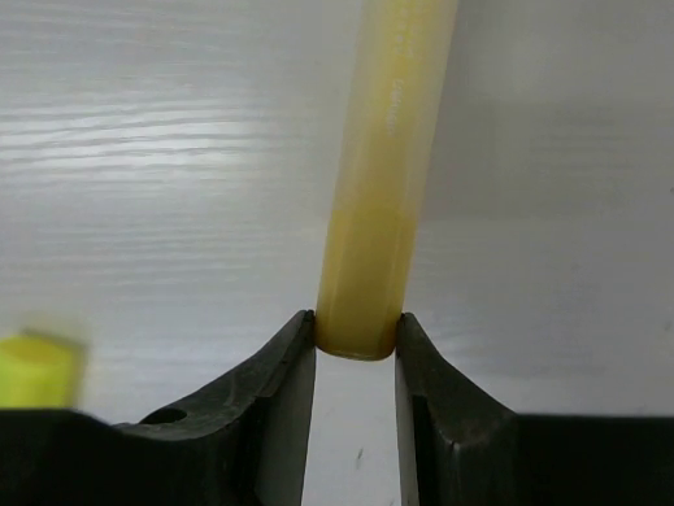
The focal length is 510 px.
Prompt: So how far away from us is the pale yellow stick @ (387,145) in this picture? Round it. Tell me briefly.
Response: Somewhere near 13 centimetres.

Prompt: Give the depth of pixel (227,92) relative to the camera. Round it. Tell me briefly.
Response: It's roughly 17 centimetres from the lens.

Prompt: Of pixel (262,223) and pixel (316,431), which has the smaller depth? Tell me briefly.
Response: Pixel (262,223), I think.

